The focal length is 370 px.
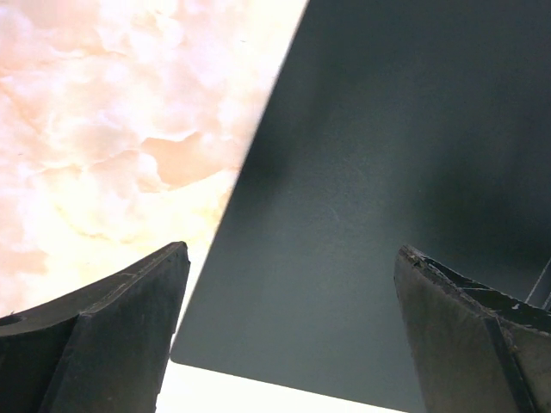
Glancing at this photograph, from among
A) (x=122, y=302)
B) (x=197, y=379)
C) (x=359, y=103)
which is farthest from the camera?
(x=197, y=379)

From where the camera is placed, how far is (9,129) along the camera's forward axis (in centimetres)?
18.4

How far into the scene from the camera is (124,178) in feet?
0.655

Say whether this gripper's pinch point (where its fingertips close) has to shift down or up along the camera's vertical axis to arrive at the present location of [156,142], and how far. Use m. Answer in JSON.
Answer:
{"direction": "up", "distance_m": 0.053}

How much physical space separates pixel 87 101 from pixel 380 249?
0.187 m

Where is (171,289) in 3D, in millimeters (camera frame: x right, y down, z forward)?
(-37, 30, 133)

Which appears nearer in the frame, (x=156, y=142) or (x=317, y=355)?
(x=156, y=142)

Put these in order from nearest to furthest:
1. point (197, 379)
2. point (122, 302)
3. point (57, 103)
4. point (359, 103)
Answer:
point (122, 302), point (57, 103), point (359, 103), point (197, 379)

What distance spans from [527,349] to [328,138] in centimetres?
16.2

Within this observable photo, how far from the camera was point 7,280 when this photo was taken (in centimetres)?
20.4

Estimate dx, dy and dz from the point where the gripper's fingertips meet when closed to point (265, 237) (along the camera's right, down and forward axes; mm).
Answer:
(-11, -1, 73)

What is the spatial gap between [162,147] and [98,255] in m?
0.071

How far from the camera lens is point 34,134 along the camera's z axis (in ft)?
0.611

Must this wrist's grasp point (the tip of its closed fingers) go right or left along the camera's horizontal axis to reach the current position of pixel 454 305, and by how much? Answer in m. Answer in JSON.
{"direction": "right", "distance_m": 0.040}

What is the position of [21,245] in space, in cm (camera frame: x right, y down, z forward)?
(-13.5, 2.1, 20.0)

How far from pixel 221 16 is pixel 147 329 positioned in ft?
0.496

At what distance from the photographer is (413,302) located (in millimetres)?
124

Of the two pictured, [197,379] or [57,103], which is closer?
[57,103]

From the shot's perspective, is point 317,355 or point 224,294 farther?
point 317,355

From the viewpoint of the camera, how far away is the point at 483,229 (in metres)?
0.248

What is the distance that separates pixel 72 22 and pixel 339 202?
0.165 meters

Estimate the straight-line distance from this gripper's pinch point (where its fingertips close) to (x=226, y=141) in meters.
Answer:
0.083

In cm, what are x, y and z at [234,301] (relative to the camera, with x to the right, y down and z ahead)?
(-2.5, 5.9, 23.1)

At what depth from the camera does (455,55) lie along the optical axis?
0.211m

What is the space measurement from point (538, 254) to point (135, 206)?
0.276 meters

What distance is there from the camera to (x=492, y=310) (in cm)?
8.1

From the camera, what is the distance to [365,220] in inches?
9.08
